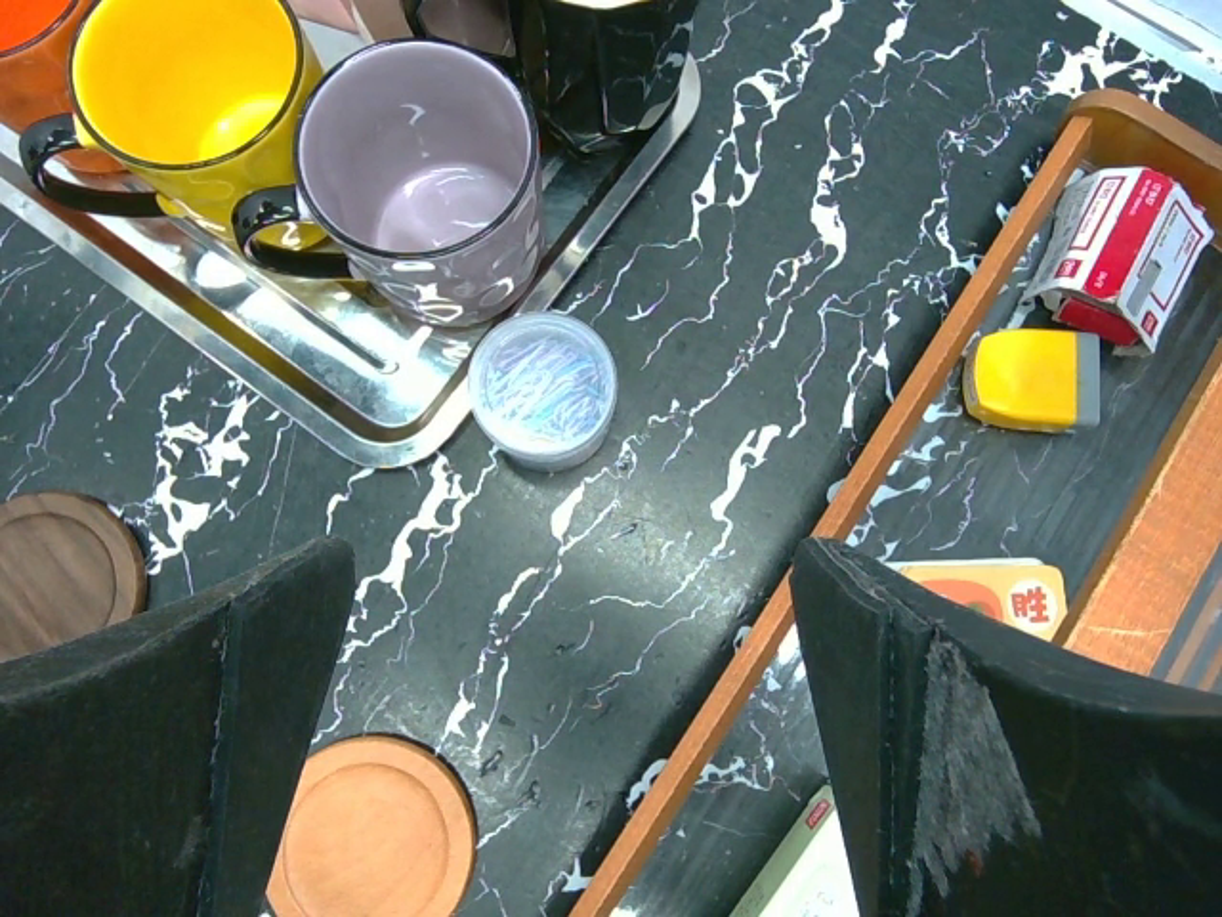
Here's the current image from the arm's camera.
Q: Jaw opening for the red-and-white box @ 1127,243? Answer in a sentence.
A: That'd be about 6.3 cm.
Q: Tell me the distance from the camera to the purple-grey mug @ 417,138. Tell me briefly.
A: 32.5 cm.
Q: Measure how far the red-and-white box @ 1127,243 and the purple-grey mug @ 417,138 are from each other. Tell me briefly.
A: About 31.3 cm.
